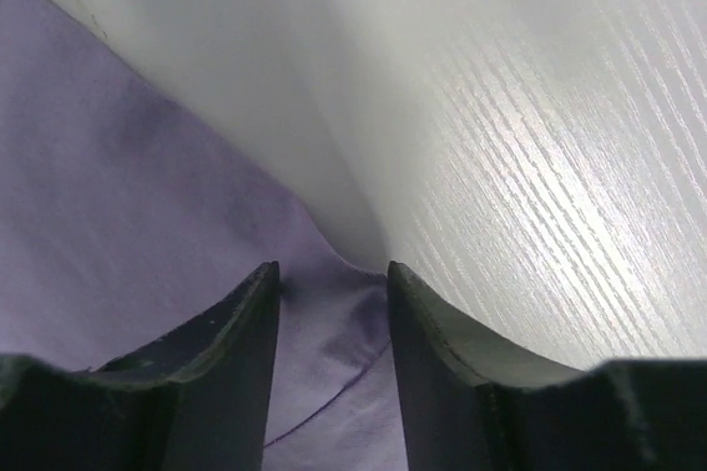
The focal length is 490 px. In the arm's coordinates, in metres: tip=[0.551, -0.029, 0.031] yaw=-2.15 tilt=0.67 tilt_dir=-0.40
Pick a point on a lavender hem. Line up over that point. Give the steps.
Lavender hem: pixel (331, 328)
Spot straight below the gripper: (334, 268)
Offset right in the image: about -0.001 m
Offset up in the image: about -0.022 m
Image right, in the arm's axes = (cos(yaw), sin(yaw)) = (cos(-2.15), sin(-2.15)) = (-0.547, -0.837)
Image up, in the arm's axes = (-sin(yaw), cos(yaw)) = (0.837, -0.547)
Move = offset right * image right + offset up * image up = -0.001 * (-0.547, -0.837) + (-0.022) * (0.837, -0.547) = (-0.018, 0.013) m
Target = tip + move = (0.551, -0.029) + (-0.018, 0.013) = (0.533, -0.016) m
Distance to move = sqrt((-0.018)^2 + 0.013^2) = 0.022 m
Lined up already (within 0.02 m)? 0.022 >= 0.02, so no
